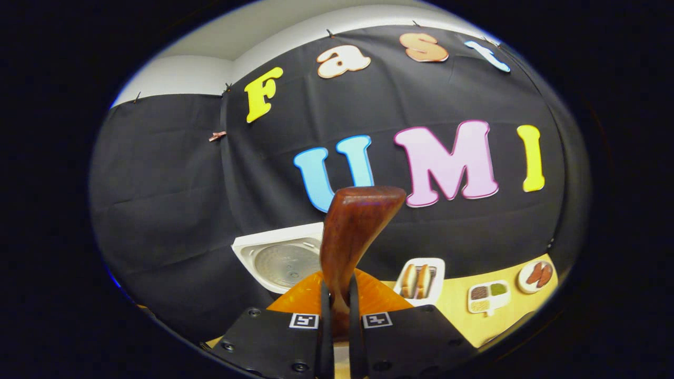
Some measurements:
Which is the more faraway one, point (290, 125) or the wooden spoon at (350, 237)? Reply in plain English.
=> Of point (290, 125) and the wooden spoon at (350, 237), the camera is farther from point (290, 125).
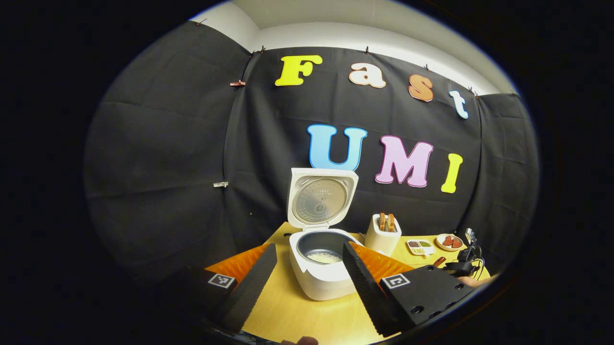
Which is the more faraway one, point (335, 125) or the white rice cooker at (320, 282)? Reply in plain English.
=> Of point (335, 125) and the white rice cooker at (320, 282), the camera is farther from point (335, 125).
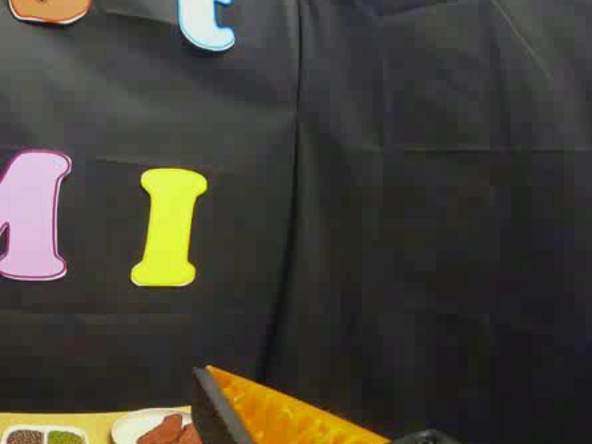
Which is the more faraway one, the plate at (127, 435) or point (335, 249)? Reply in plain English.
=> Of the plate at (127, 435) and point (335, 249), the camera is farther from point (335, 249).
